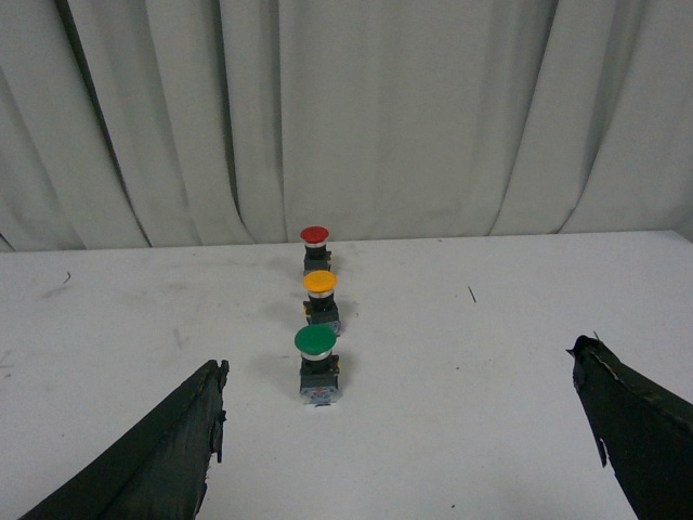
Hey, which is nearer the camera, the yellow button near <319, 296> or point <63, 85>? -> The yellow button near <319, 296> is nearer the lens.
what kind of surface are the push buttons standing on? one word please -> table
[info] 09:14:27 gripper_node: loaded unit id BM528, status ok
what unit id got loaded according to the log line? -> the unit id in the log is BM528.
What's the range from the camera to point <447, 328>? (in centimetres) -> Roughly 52.0 cm.
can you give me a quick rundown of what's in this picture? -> three push buttons with red, yellow and green caps stand in a line on a white tabletop. there's a pale grey curtain behind them, and two dark, ragged-edged gripper fingers reach in from the lower corners.
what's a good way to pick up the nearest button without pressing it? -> grip its base from the sides
